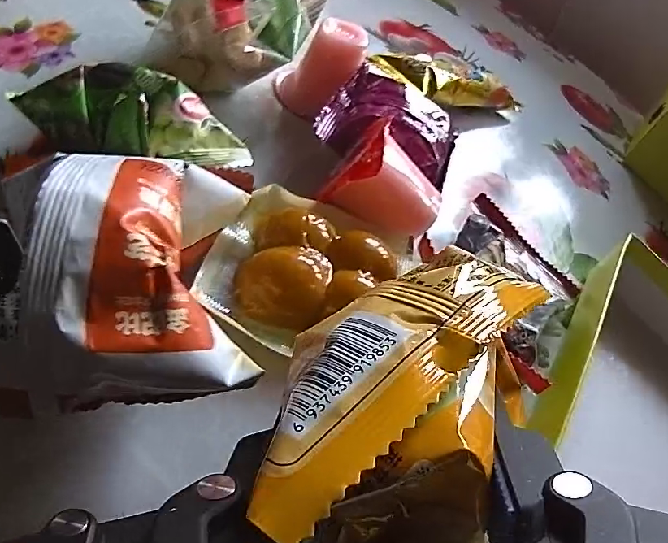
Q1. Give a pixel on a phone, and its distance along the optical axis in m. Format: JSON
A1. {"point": null, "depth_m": null}

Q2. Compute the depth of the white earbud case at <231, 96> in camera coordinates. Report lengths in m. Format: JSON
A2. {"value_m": null}

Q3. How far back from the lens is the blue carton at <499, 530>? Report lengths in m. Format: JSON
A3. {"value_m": null}

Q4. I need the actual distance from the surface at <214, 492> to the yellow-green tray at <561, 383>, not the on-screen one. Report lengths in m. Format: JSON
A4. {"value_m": 0.130}

